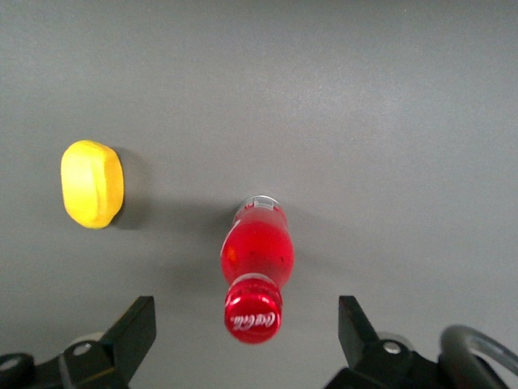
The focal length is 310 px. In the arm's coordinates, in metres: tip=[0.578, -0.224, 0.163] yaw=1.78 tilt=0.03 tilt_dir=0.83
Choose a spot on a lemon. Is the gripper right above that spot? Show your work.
Lemon: pixel (92, 185)
Going straight down, the gripper lands at: (243, 302)
Offset right in the image ≈ -0.134 m
Offset up in the image ≈ 0.047 m
Image right, in the arm's axes = (cos(yaw), sin(yaw)) = (cos(1.78), sin(1.78)) = (-0.208, 0.978)
Image up, in the arm's axes = (-sin(yaw), cos(yaw)) = (-0.978, -0.208)
Move = offset right · image right + offset up · image up = -0.134 · (-0.208, 0.978) + 0.047 · (-0.978, -0.208) = (-0.018, -0.141) m
Target = tip + move = (0.578, -0.224) + (-0.018, -0.141) = (0.560, -0.365) m
Length of the move = √((-0.018)² + (-0.141)²) = 0.142 m
Lined up (within 0.02 m)? 0.142 ≥ 0.02, so no
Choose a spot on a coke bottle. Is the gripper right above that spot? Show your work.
Coke bottle: pixel (258, 258)
Going straight down, the gripper lands at: (243, 302)
Offset right in the image ≈ 0.008 m
Offset up in the image ≈ 0.015 m
Image right, in the arm's axes = (cos(yaw), sin(yaw)) = (cos(1.78), sin(1.78)) = (-0.208, 0.978)
Image up, in the arm's axes = (-sin(yaw), cos(yaw)) = (-0.978, -0.208)
Move = offset right · image right + offset up · image up = 0.008 · (-0.208, 0.978) + 0.015 · (-0.978, -0.208) = (-0.016, 0.005) m
Target = tip + move = (0.578, -0.224) + (-0.016, 0.005) = (0.562, -0.219) m
Length of the move = √((-0.016)² + 0.005²) = 0.017 m
Lined up (within 0.02 m)? 0.017 < 0.02, so yes
